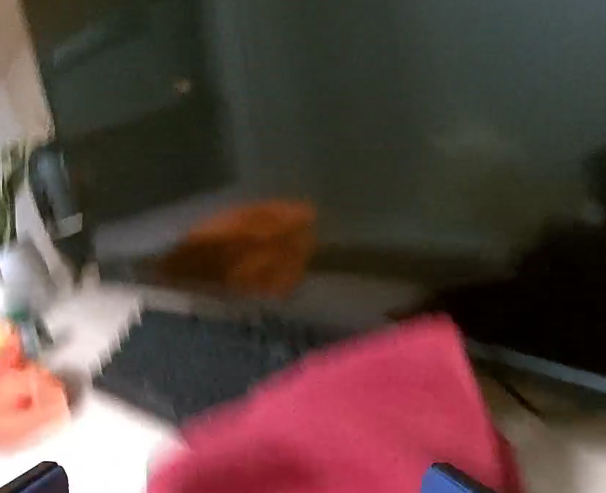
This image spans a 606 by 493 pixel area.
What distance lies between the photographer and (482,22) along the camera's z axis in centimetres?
23.0

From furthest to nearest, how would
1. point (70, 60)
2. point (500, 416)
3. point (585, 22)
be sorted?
1. point (70, 60)
2. point (500, 416)
3. point (585, 22)

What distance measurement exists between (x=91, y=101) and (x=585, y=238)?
1.576 feet

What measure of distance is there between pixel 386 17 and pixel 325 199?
127 millimetres

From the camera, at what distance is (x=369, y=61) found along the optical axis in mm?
285

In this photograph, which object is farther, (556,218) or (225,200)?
(225,200)

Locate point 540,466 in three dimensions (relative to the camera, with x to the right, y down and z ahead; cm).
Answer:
(16.5, 14.0, 32.0)

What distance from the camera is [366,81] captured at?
0.954 feet

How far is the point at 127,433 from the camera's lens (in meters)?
0.48

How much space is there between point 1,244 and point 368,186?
3.201 ft

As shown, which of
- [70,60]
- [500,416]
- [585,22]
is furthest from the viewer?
[70,60]

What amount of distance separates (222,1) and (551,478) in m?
0.38

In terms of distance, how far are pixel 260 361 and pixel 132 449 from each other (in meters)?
0.15

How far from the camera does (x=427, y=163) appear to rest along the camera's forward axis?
0.934 feet

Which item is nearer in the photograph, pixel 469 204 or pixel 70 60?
pixel 469 204

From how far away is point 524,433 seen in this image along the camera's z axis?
352 mm

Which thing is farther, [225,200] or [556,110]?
[225,200]

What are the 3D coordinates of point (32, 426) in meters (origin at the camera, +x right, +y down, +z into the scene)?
(-0.298, 0.191, 0.517)

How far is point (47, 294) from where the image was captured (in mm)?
1006

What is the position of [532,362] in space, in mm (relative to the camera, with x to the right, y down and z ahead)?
(127, 58, 273)

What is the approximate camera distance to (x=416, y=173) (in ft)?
0.96

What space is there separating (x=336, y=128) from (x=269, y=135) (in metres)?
0.06

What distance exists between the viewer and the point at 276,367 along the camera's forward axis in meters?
0.43
